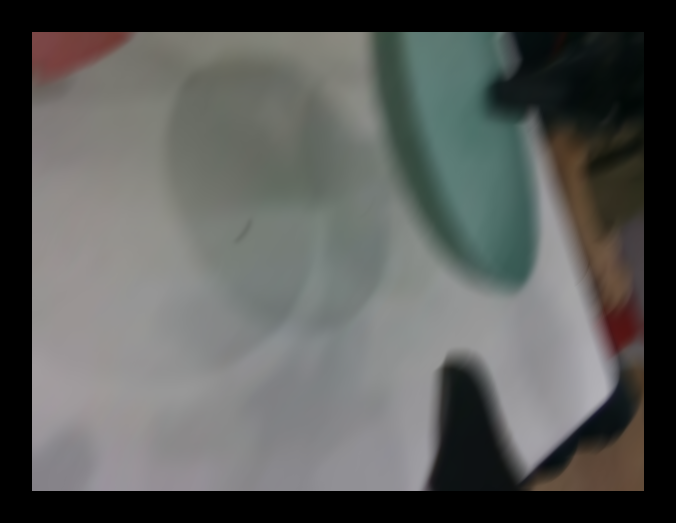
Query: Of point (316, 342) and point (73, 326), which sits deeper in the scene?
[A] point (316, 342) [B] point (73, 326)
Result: A
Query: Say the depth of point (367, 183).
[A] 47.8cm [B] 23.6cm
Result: A
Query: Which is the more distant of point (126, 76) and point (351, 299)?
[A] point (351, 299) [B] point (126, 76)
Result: A
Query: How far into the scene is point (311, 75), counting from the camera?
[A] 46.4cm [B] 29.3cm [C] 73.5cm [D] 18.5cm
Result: A
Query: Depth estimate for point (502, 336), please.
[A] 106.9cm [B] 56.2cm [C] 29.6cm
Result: B
